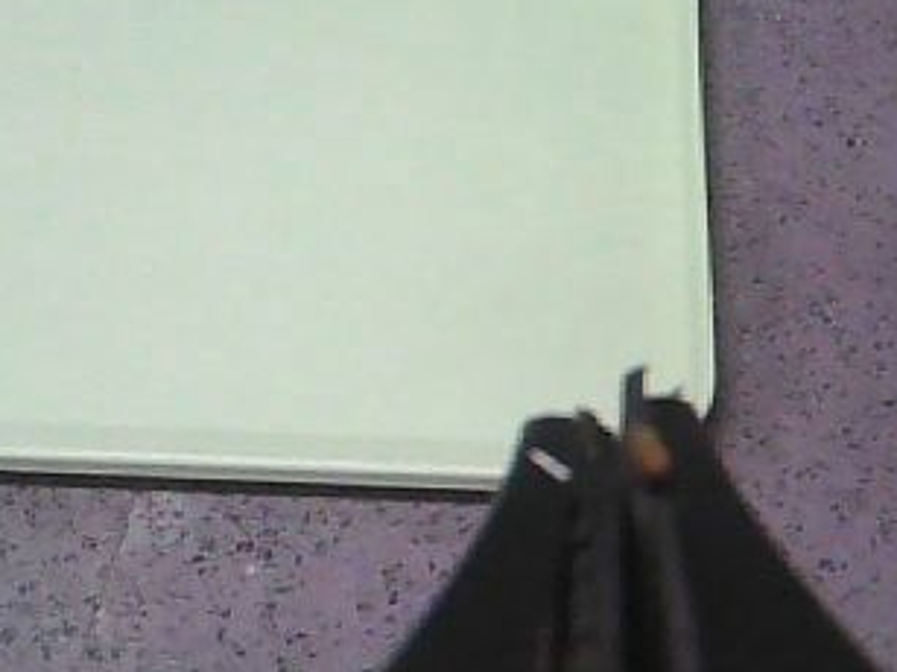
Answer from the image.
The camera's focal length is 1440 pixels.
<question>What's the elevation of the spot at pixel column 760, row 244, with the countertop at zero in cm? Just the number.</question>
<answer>0.0</answer>
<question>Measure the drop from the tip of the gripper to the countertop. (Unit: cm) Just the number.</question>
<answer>19.5</answer>
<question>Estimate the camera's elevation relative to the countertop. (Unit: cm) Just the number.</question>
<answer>29.5</answer>
